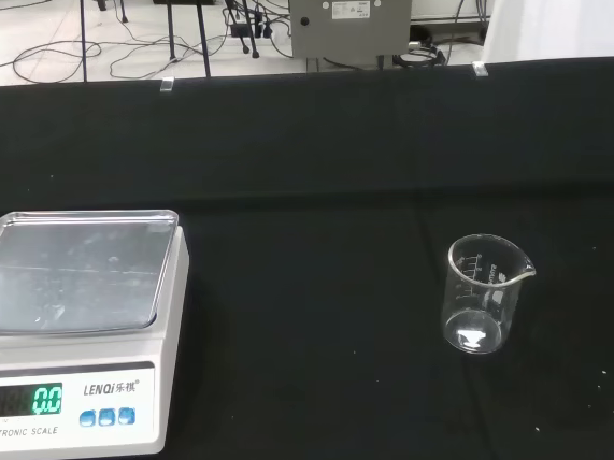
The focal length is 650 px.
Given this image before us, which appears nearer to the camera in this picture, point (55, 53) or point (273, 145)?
point (273, 145)

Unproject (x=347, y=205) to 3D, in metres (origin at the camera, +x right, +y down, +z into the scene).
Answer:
(0.050, -0.029, 0.796)

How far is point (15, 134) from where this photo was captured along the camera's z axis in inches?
36.25

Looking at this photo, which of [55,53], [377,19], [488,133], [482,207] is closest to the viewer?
[482,207]

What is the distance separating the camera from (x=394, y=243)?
74.4 centimetres

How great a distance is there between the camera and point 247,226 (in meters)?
0.77

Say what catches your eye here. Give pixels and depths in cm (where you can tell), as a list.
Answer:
- black cloth [316, 290]: 68.9 cm
- small clear glass beaker [484, 292]

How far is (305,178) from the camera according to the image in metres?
0.84

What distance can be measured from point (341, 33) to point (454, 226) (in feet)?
4.67

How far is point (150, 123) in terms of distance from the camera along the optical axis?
0.94 metres

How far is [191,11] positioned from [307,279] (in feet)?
7.41

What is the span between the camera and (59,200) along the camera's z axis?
0.81 metres

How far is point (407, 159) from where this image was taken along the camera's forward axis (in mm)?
866

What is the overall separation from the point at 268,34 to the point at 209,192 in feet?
5.95

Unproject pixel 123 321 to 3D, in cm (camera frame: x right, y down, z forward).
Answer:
(-15.9, 8.0, 57.3)

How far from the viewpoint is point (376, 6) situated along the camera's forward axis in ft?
6.60

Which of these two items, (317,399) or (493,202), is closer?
(317,399)

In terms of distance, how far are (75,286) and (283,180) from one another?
1.039 feet
